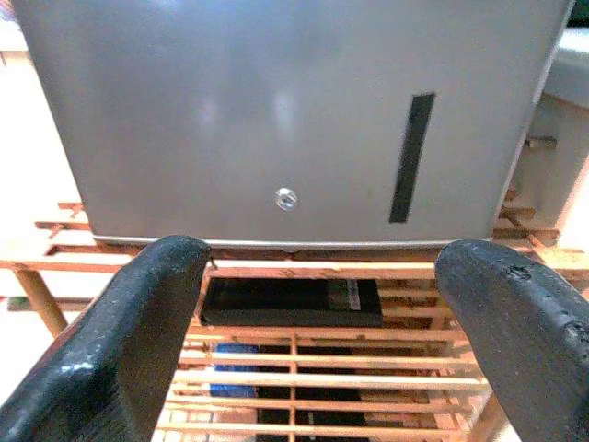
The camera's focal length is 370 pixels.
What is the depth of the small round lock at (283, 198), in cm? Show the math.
True size ≈ 2.0 cm
Edge pixels: (275, 194), (296, 204)
Apparent size = sqrt((296 - 275)^2 + (204 - 194)^2) = 23 px
Depth = focal length * true size / apparent size = 370 * 2.0 / 23 = 32.2 cm
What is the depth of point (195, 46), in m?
0.269
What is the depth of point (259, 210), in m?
0.333
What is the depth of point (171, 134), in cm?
30.2
